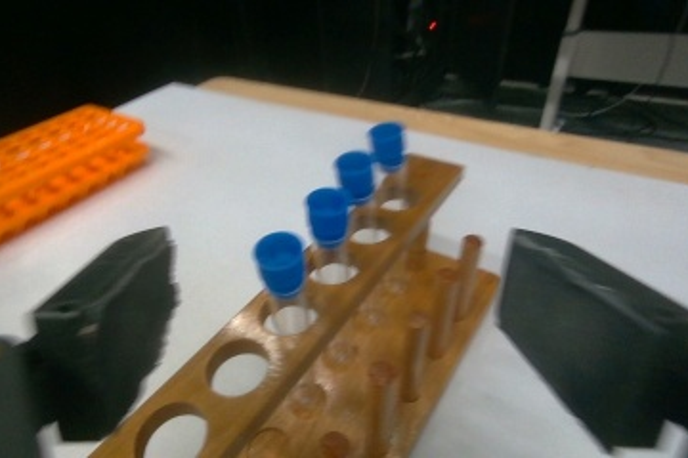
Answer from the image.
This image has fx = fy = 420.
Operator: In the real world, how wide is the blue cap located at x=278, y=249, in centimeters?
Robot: 1.3 cm
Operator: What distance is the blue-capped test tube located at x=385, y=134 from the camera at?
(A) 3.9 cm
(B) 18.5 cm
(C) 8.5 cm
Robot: B
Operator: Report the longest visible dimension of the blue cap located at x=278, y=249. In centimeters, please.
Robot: 2.1 cm
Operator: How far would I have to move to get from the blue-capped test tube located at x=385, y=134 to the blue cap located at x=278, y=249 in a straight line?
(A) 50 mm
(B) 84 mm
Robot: B
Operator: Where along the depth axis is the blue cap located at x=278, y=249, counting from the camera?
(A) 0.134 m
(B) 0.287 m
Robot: A
